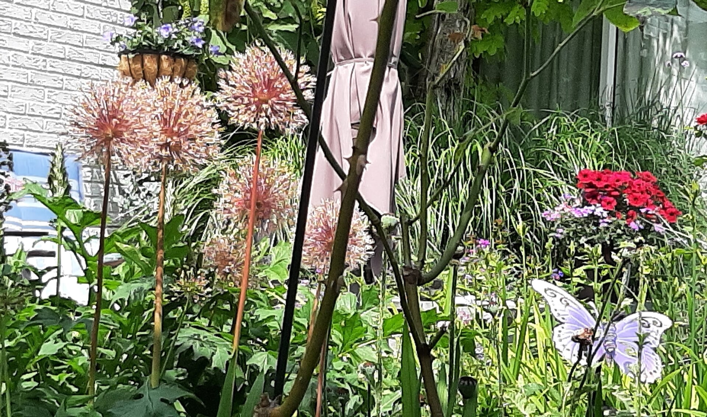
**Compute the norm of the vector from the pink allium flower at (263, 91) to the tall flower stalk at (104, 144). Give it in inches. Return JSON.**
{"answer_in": 10.2}

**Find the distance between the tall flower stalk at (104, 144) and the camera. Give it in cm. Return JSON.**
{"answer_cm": 170.0}

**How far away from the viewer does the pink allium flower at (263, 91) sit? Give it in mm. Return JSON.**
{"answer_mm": 1612}

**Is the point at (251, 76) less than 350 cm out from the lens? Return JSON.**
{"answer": true}

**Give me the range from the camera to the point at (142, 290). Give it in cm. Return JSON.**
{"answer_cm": 241.3}

